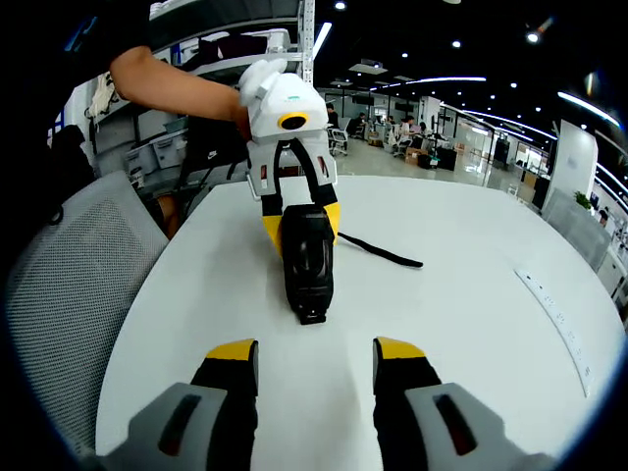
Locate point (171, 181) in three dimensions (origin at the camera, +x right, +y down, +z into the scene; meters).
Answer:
(-0.821, -0.344, 0.915)

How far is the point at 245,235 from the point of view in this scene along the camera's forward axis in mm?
308

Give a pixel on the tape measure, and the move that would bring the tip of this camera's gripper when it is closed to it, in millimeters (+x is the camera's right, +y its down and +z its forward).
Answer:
(307, 262), offset (-12, -45, 46)

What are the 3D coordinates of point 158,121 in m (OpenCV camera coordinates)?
(-1.523, -1.161, 1.281)

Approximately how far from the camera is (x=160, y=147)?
96.4 cm

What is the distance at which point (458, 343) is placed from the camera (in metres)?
0.152

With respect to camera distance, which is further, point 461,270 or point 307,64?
point 307,64

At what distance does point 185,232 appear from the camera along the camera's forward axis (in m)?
0.316

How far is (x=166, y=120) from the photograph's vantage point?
1.382m

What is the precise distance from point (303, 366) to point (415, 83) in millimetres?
6830

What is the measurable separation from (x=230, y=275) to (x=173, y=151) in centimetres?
127.4

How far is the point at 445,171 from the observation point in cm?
376.5

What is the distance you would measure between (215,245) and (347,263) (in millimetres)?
194

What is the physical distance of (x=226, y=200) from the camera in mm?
423

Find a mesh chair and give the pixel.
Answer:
(69, 305)

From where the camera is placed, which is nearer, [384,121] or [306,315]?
[306,315]

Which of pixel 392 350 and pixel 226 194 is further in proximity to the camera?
pixel 226 194

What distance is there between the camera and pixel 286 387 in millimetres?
132

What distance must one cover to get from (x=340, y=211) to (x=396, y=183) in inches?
10.35
